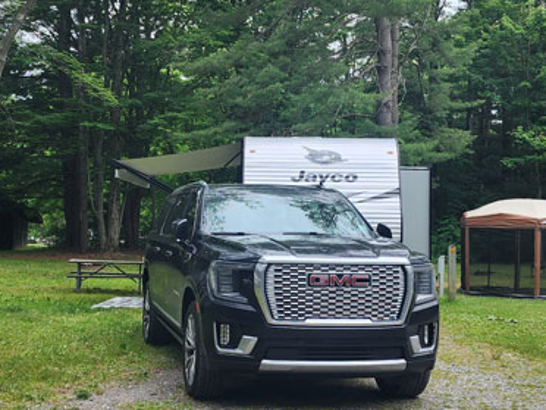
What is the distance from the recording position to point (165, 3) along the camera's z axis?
101 feet

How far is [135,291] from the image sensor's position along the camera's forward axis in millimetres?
15398

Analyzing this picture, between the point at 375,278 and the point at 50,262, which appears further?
the point at 50,262

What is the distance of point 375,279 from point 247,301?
1.05m

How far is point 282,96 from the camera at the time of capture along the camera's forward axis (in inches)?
879

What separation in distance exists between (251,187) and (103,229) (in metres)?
23.0

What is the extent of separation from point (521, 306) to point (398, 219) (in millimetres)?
4285

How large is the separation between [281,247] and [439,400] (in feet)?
6.44

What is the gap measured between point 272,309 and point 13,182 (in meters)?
30.7

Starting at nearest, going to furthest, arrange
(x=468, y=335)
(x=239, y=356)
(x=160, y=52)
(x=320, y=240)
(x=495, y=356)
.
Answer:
(x=239, y=356) → (x=320, y=240) → (x=495, y=356) → (x=468, y=335) → (x=160, y=52)

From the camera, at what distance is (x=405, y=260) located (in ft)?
19.5

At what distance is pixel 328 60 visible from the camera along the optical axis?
71.7 ft

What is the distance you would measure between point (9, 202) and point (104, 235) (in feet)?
26.9

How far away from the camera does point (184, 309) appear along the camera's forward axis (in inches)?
260

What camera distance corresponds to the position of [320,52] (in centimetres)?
2236

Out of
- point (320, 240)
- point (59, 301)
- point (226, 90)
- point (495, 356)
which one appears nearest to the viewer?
point (320, 240)

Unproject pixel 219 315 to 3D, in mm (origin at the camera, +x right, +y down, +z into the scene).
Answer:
(-428, 876, 5653)

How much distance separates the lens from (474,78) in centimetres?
3192

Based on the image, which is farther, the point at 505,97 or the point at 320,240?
the point at 505,97

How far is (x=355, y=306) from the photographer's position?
18.8ft

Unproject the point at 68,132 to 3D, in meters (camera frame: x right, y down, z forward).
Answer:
(-9.23, -3.24, 31.71)

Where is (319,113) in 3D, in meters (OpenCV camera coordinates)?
(1.38, -2.74, 21.74)

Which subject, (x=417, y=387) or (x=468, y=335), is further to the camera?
(x=468, y=335)
